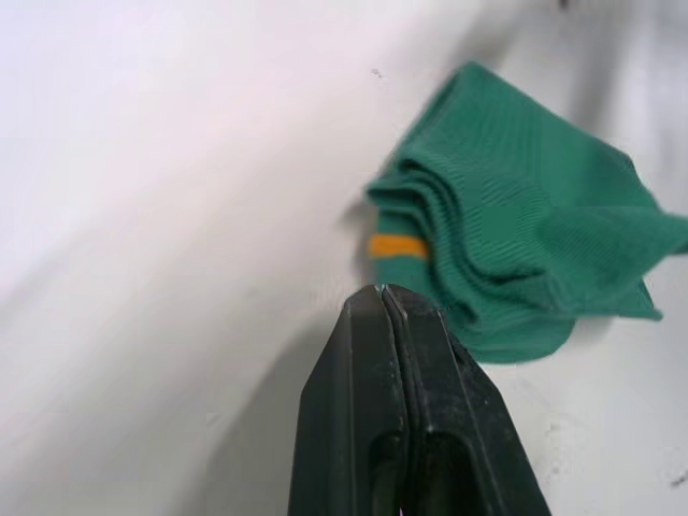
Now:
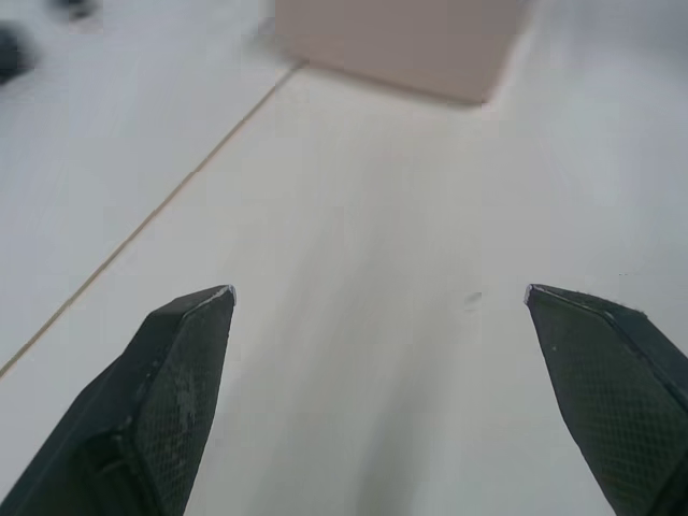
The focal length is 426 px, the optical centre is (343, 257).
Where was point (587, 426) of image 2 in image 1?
on the gripper
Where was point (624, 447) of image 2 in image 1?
on the gripper
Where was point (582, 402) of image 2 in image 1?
on the gripper
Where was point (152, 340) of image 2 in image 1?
on the gripper
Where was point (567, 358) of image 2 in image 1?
on the gripper
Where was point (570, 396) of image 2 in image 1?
on the gripper
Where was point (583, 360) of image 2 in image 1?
on the gripper
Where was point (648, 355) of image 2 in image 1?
on the gripper
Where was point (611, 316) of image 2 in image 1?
on the gripper
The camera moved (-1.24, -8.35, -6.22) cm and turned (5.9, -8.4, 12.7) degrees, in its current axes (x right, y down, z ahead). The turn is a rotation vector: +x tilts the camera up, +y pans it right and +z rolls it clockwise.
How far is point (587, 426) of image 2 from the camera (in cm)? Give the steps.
Same point in image 1: it moves with the camera, so can't triangulate
Estimated depth ≈ 7.7 cm
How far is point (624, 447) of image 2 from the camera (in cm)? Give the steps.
Same point in image 1: it moves with the camera, so can't triangulate
Estimated depth ≈ 6.7 cm
